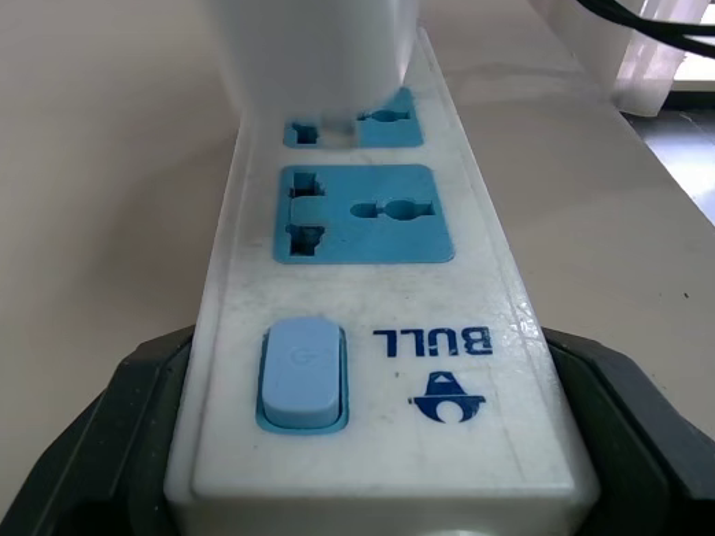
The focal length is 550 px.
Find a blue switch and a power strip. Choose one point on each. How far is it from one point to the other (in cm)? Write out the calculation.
Blue switch: at (303, 347), depth ≈ 8.1 cm
Power strip: at (453, 466), depth ≈ 7.1 cm
Gap in the image plane ≈ 2.5 cm
Depth gap = 8.1 - 7.1 = 1.0 cm
Distance = sqrt(gap in the image plane^2 + depth gap^2) = sqrt(2.5^2 + 1.0^2) = 2.7 cm
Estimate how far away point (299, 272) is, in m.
0.098
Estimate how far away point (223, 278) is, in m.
0.098
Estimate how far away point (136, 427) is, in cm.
6.9
